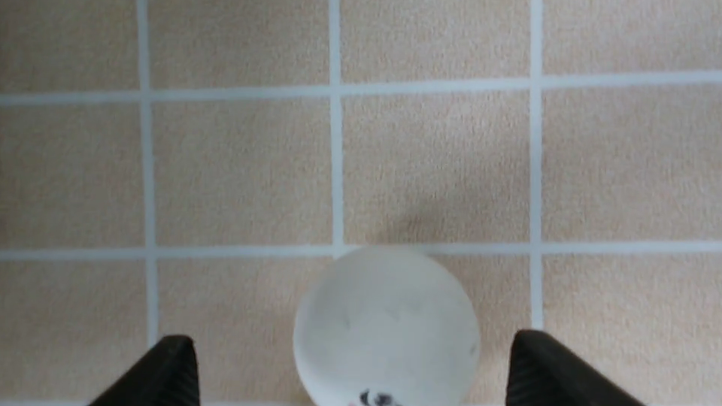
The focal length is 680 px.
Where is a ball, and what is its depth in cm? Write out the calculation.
Position in the image: (387, 326)
Endpoints: (293, 342), (480, 342)
Size in pixels = 480 - 293 = 187 px
Actual size ≈ 3.8 cm
Distance from the camera = focal length × actual size / size in pixels = 680 × 3.8 / 187 = 13.8 cm
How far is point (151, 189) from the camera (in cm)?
17.0
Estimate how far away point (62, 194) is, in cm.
17.2
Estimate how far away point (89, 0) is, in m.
0.17
